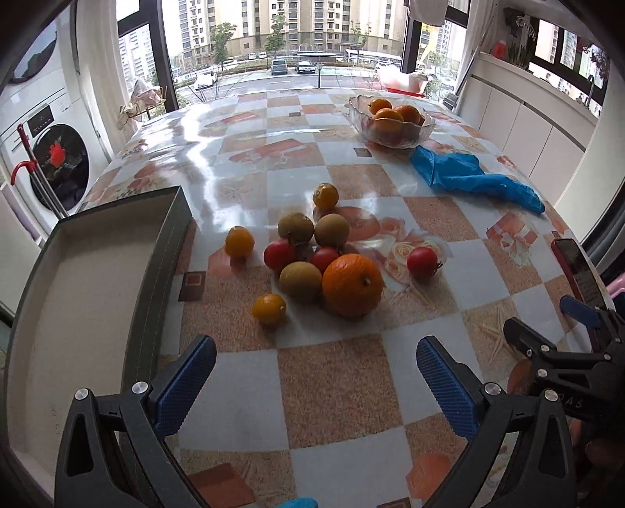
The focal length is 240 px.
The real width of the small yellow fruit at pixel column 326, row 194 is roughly 2.3cm.
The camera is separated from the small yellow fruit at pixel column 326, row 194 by 19.5cm.
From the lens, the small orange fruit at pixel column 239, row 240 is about 16.5cm away.
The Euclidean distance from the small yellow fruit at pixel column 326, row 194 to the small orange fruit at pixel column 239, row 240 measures 8.2cm.
